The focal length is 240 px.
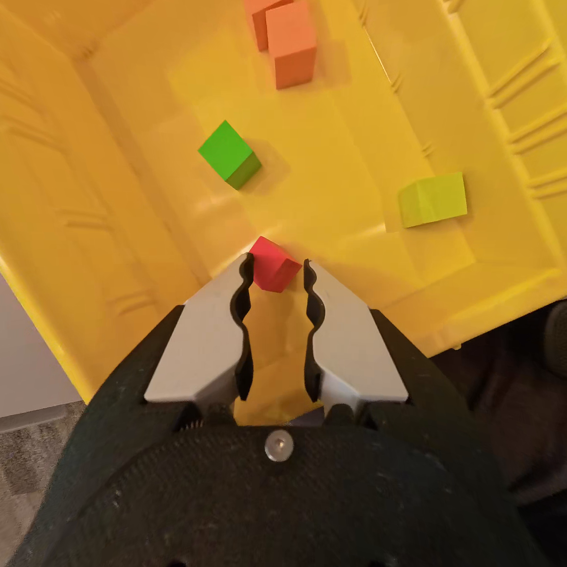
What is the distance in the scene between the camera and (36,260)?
0.302 ft

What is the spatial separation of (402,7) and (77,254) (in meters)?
0.206

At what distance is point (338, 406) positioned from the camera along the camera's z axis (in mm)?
60

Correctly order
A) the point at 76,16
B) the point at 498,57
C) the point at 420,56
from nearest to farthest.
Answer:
1. the point at 498,57
2. the point at 420,56
3. the point at 76,16

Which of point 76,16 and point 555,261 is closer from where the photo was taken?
point 555,261

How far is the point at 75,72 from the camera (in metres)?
0.169

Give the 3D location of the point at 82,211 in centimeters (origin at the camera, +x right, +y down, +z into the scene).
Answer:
(-10.2, -3.7, 12.1)

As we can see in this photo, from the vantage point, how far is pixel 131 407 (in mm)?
61

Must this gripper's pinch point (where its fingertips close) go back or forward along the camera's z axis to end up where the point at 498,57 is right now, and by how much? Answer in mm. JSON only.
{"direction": "back", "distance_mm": 52}

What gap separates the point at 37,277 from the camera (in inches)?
3.55

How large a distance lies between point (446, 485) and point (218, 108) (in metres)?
0.216

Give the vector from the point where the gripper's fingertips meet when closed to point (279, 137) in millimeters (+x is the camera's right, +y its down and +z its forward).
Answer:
(-3, -87, 14)

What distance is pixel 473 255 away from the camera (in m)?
0.165

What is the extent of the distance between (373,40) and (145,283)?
8.20 inches

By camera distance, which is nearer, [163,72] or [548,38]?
[548,38]

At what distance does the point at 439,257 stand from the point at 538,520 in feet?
0.810

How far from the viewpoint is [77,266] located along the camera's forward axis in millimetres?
105

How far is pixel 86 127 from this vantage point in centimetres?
15.4

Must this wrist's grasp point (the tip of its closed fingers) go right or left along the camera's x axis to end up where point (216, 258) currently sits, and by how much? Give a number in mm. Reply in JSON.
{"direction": "left", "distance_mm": 51}

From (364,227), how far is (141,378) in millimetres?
157

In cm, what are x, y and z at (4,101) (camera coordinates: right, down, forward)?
(-13.1, -8.5, 11.1)

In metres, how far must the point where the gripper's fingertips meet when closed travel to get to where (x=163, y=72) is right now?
0.159

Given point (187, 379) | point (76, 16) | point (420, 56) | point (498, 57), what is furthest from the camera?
point (76, 16)

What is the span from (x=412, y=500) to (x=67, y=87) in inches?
10.18

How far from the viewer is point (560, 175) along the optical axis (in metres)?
0.101

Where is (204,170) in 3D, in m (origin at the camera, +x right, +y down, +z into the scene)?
(-0.058, -0.082, 0.173)

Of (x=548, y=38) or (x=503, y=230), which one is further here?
(x=503, y=230)
